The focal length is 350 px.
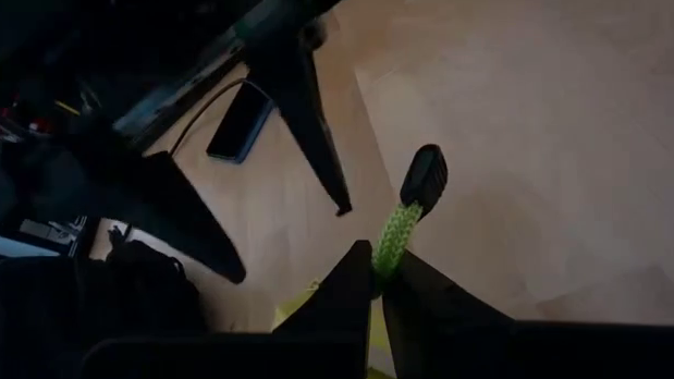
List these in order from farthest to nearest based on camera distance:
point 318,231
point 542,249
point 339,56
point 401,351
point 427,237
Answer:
1. point 339,56
2. point 318,231
3. point 427,237
4. point 542,249
5. point 401,351

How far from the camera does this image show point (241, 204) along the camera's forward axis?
31.3 cm

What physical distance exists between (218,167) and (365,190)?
0.21 meters

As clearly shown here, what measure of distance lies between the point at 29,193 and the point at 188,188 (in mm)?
56

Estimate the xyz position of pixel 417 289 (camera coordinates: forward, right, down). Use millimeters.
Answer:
(70, 16, 20)

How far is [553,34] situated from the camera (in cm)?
19.3

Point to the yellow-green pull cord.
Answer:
(390,247)

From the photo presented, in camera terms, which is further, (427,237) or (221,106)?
(221,106)

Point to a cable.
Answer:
[198,112]

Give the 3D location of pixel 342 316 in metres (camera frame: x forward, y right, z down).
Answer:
(0.060, 0.001, 0.022)

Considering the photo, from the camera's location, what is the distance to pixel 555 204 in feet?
0.51

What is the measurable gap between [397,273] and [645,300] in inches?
4.28

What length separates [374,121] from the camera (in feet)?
0.83

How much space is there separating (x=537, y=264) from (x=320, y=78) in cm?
24.1

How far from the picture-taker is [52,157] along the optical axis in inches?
5.13

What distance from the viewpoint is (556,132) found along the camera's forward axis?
0.17 metres

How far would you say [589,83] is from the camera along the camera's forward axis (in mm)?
169

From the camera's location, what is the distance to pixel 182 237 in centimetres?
14.6

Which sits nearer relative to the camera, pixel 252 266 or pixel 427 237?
pixel 427 237
